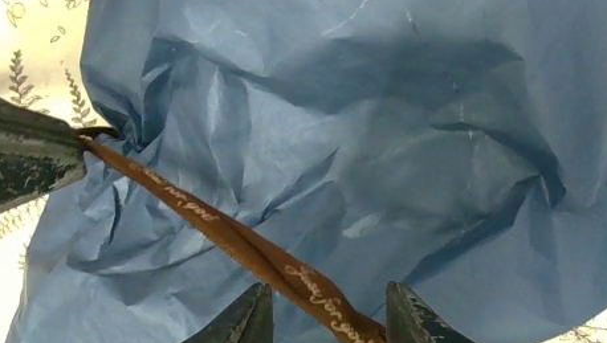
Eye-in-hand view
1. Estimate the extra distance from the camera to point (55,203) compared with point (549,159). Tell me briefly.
About 7.4 cm further away.
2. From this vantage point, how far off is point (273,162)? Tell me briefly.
Around 18.4 cm.
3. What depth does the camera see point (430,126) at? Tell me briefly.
Approximately 16.7 cm.
